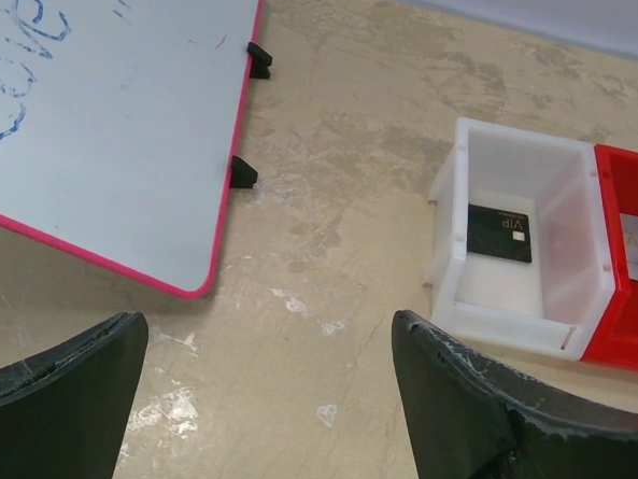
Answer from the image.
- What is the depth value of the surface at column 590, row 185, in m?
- 0.391 m.
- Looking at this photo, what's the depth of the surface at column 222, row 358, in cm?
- 36.2 cm.
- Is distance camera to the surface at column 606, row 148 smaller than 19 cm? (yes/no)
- No.
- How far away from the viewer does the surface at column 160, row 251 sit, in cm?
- 33.8 cm.
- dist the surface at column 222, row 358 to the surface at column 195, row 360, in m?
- 0.021 m.
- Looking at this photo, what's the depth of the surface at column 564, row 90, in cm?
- 56.1 cm.
